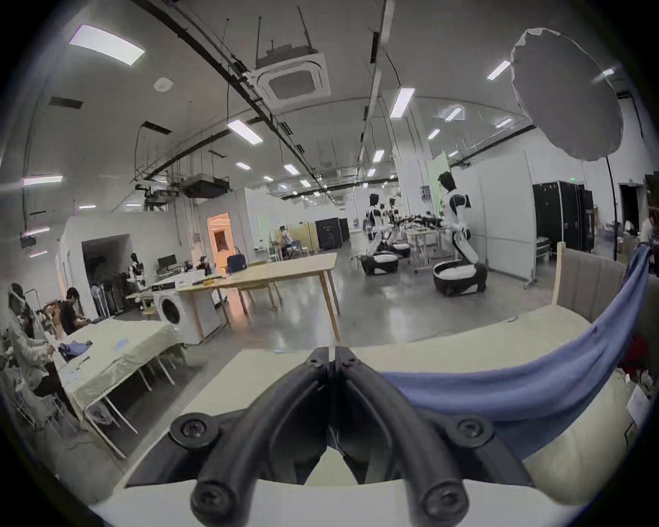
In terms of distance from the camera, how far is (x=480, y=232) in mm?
2625

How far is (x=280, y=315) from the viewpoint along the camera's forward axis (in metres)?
2.606

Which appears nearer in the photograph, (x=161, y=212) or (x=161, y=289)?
(x=161, y=289)

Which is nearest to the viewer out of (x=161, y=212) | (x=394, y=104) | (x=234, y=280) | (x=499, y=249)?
(x=234, y=280)

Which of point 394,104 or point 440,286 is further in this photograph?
point 394,104

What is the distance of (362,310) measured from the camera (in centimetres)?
236.9

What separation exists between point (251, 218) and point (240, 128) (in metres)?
3.737

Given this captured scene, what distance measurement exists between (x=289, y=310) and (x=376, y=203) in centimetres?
246.9

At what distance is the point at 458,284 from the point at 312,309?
1.937 meters

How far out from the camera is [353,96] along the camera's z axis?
14.304ft

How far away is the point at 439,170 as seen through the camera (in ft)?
9.764

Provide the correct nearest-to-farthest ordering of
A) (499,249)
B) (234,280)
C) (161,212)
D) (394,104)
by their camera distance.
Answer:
(234,280), (499,249), (394,104), (161,212)

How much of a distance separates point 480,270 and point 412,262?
2.090 metres

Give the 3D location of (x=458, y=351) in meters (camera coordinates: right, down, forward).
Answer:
(0.565, 0.385, 0.681)

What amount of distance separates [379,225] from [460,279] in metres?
1.810

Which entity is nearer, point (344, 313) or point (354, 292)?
point (344, 313)

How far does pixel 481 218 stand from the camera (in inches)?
99.21

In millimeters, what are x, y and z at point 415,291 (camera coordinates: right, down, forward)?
(1198, 380, 2544)

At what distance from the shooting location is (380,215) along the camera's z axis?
11.013 feet

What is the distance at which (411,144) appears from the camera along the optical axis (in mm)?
4720

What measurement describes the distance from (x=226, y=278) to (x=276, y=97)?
2726 millimetres

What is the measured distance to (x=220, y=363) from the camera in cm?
154.9

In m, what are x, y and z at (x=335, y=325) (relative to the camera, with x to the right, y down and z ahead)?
(0.052, 0.561, 1.744)
